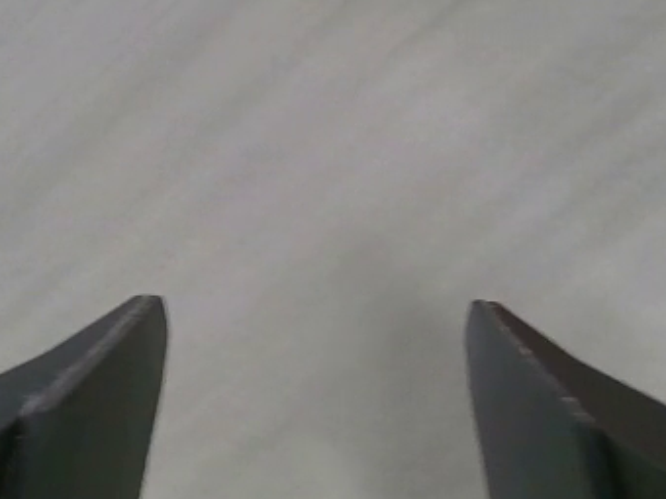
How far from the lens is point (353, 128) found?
0.29 metres

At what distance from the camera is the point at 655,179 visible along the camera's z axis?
9.62 inches

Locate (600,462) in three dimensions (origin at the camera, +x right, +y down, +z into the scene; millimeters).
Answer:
(29, 23, 85)

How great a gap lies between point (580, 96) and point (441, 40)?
0.186 feet

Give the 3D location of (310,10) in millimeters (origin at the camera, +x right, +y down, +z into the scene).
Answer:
(-9, -98, 311)

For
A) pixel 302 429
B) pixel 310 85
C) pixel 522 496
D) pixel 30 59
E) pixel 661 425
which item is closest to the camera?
pixel 661 425

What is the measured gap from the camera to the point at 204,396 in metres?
0.29

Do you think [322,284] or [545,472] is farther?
[322,284]

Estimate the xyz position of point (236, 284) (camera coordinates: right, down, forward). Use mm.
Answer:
(-37, 13, 297)

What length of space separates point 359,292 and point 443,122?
69 mm

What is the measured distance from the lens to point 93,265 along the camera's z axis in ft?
1.07

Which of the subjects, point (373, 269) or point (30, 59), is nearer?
point (373, 269)

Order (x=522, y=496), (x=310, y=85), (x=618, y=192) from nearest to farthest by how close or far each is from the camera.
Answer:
(x=522, y=496) < (x=618, y=192) < (x=310, y=85)

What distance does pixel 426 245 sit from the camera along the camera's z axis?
27.0cm

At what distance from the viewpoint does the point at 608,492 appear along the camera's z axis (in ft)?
0.27

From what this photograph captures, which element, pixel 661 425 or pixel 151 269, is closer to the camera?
pixel 661 425

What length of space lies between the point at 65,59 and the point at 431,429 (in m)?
0.24

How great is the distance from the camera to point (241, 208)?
0.996ft

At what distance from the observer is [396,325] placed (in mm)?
268

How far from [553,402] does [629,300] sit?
153 mm

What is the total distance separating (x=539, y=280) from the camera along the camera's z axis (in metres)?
0.25

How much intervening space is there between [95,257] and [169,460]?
0.307 ft

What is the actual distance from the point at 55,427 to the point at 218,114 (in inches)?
9.26
